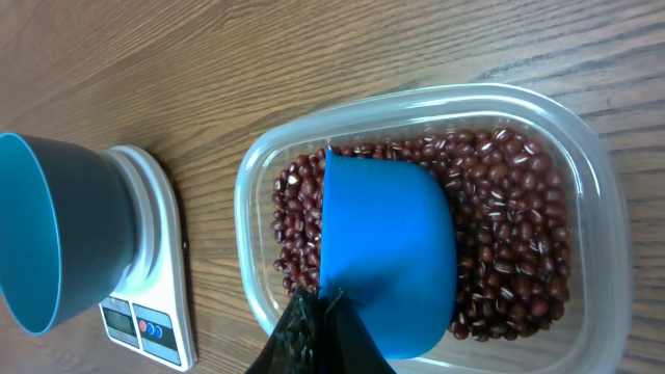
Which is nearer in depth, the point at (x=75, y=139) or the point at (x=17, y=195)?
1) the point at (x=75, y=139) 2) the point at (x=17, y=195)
2
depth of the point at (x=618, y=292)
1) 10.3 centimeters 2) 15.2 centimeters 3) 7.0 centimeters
2
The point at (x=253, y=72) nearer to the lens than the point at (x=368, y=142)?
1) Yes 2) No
2
